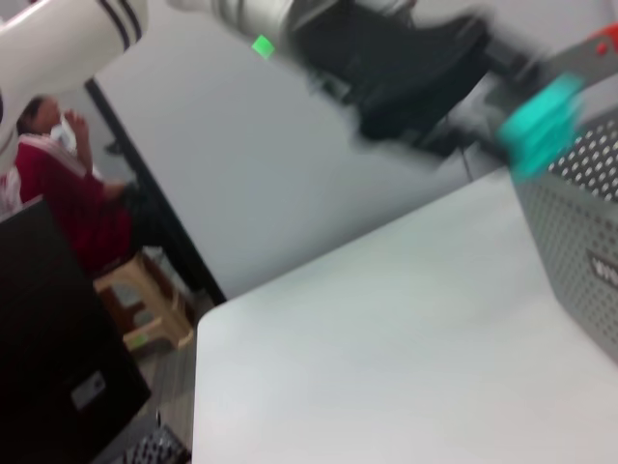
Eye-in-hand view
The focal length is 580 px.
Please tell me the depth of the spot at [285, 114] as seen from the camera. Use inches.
29.5 inches
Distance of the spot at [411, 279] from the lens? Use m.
0.629 metres
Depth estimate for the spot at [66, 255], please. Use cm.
76.0 centimetres
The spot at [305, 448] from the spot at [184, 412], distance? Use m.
1.459 metres
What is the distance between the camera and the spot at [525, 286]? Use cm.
53.3 centimetres
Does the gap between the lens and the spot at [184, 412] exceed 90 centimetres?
yes
